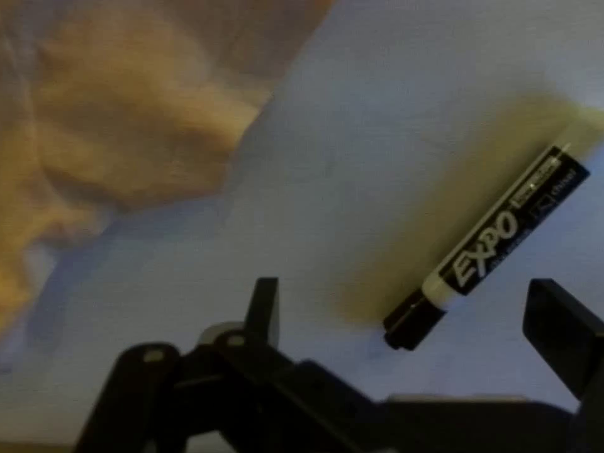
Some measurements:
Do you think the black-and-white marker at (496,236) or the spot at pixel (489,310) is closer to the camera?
black-and-white marker at (496,236)
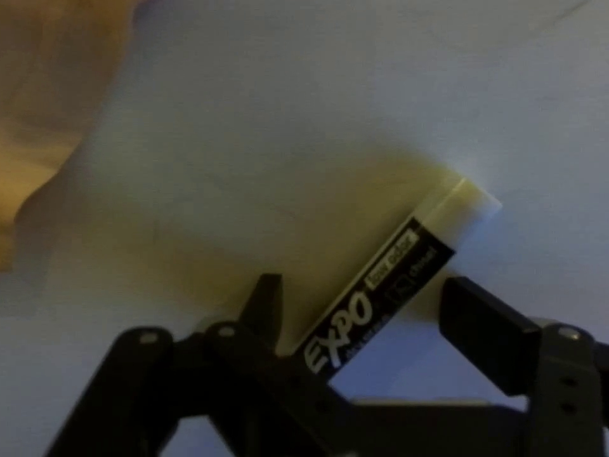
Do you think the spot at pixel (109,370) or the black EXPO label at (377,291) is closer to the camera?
spot at pixel (109,370)
